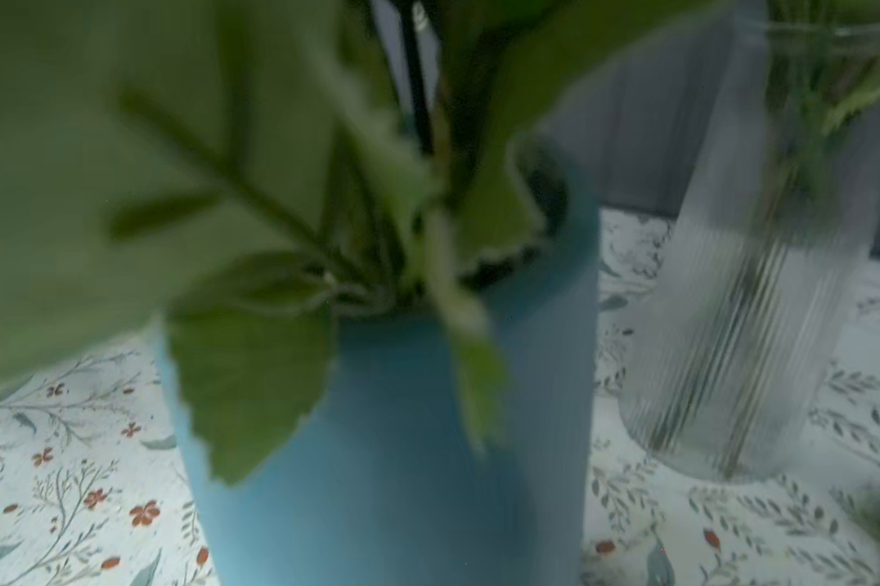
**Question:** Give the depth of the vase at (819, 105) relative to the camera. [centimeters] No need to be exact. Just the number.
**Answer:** 20

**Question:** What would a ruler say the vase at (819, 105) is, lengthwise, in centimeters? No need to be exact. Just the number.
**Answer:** 19

